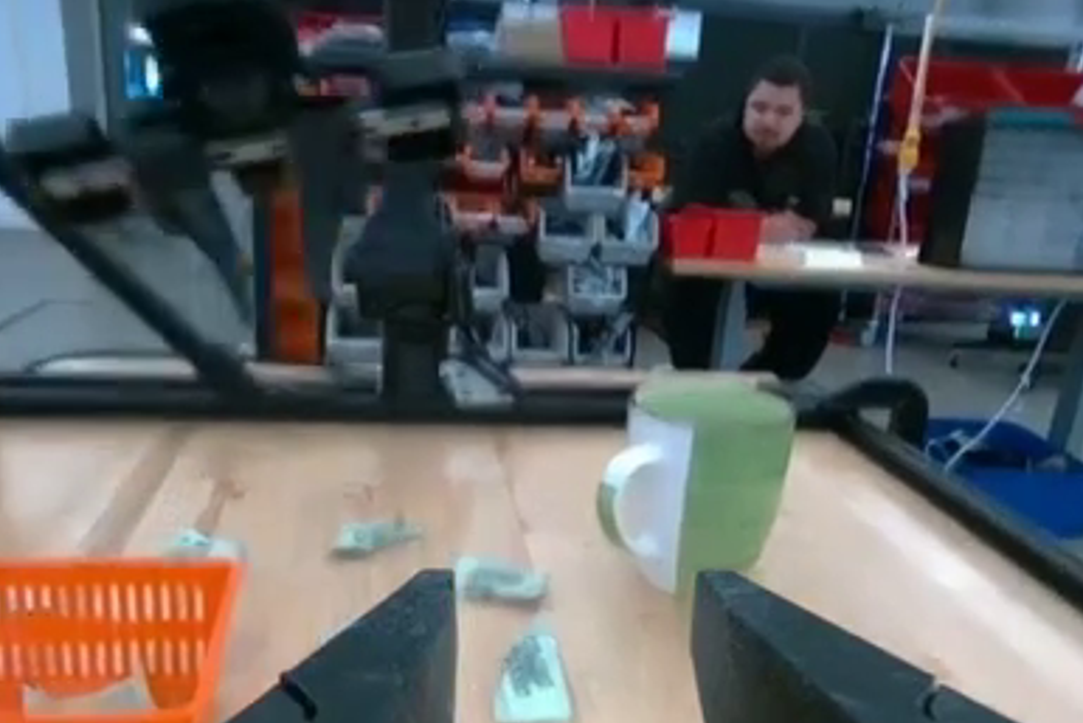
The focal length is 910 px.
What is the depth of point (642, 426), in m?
0.472
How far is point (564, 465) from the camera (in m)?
0.681
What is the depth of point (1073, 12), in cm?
463.8
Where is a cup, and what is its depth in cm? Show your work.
Position in the image: (693, 482)
Edge pixels: (654, 583), (735, 379)
Apparent size = √((735 - 654)² + (583 - 379)²) = 219 px
Real size ≈ 12.1 cm
Depth = focal length · real size / apparent size = 910 · 12.1 / 219 = 50.3 cm
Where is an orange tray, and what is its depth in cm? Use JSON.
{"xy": [144, 611], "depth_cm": 38.8}
